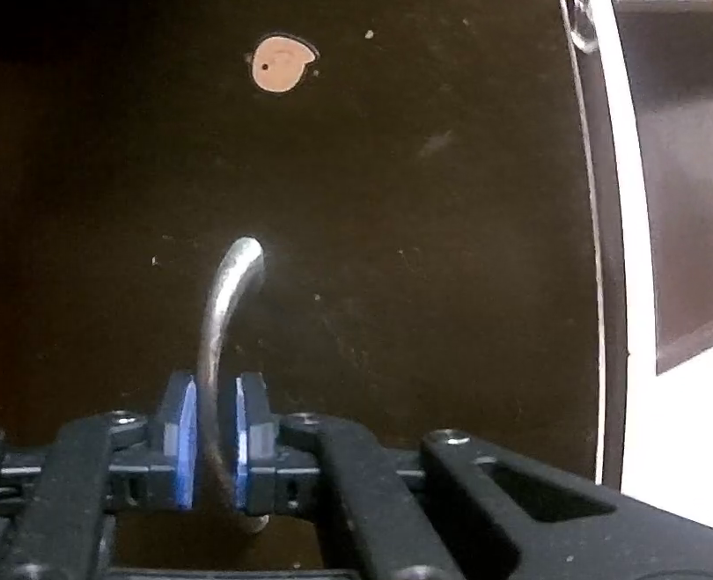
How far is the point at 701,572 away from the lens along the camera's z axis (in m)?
0.06

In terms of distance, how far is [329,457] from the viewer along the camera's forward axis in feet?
0.33

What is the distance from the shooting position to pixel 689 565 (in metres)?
0.06

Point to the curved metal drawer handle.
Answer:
(227, 296)

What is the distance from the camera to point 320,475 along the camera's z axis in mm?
100

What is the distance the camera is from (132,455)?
100 millimetres

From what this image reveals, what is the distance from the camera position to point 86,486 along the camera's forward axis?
7.9 cm
